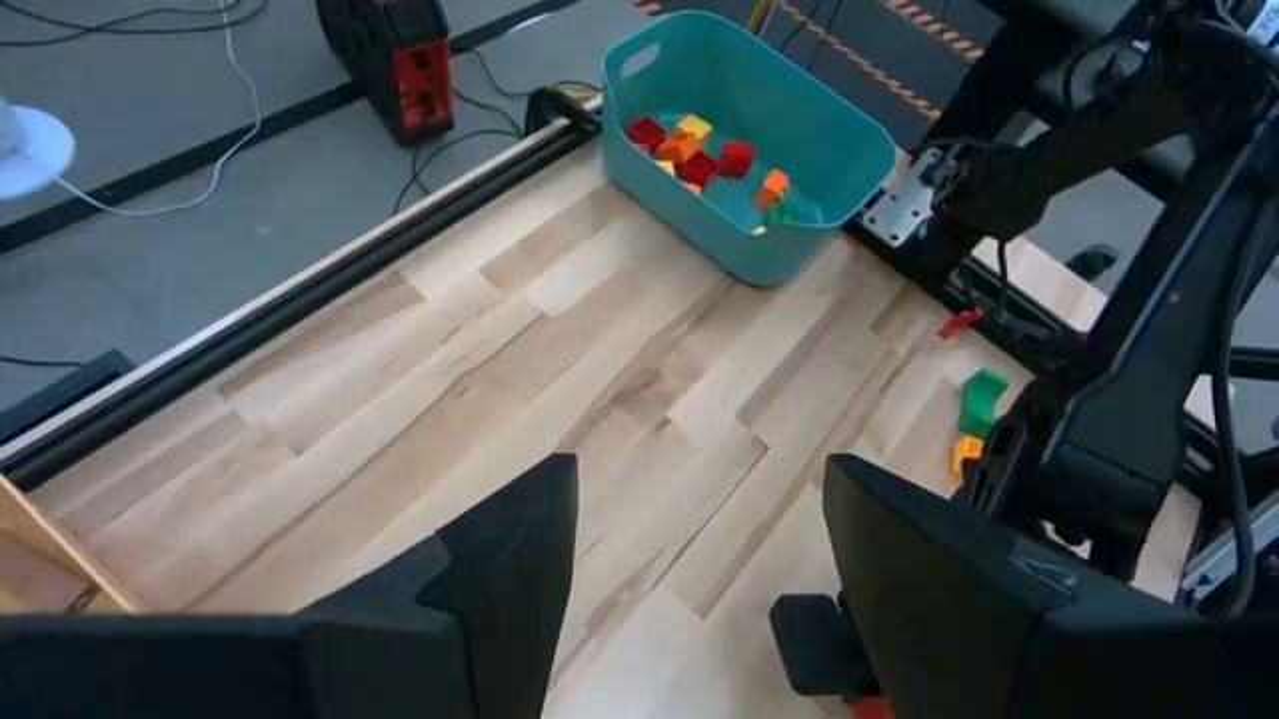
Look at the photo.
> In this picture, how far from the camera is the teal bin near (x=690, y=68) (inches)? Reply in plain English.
Along the camera's viewing axis, the teal bin near (x=690, y=68) is 27.7 in out.
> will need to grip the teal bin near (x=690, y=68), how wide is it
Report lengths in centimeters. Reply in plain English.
The teal bin near (x=690, y=68) has a width of 20.8 cm.
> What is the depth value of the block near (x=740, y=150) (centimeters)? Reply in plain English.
The estimated depth of the block near (x=740, y=150) from the camera is 70.8 cm.
